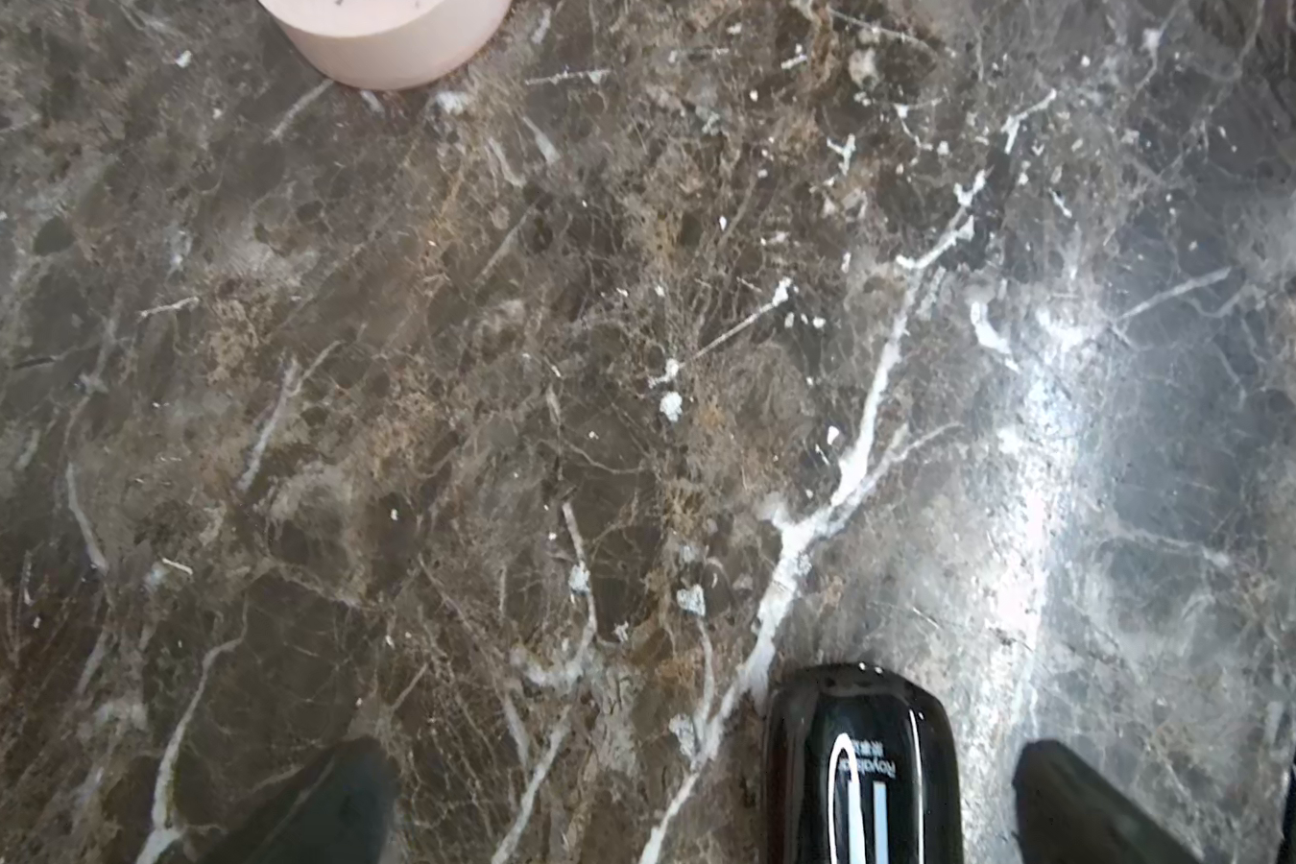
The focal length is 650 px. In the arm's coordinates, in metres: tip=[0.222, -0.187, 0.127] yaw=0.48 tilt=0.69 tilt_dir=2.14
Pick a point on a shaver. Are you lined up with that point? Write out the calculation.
Shaver: pixel (864, 815)
Going straight down, the gripper lands at: (727, 652)
Error right in the image ≈ 0.037 m
Error up in the image ≈ -0.034 m
Image right, in the arm's axes = (cos(yaw), sin(yaw)) = (cos(0.48), sin(0.48)) = (0.887, 0.462)
Image up, in the arm's axes = (-sin(yaw), cos(yaw)) = (-0.462, 0.887)
Move = error right × image right + error up × image up = 0.037 × (0.887, 0.462) + (-0.034) × (-0.462, 0.887) = (0.049, -0.013) m
Target = tip + move = (0.222, -0.187) + (0.049, -0.013) = (0.271, -0.200) m
Length of the move = √(0.049² + (-0.013)²) = 0.051 m
Lined up (within 0.02 m)? 0.051 ≥ 0.02, so no
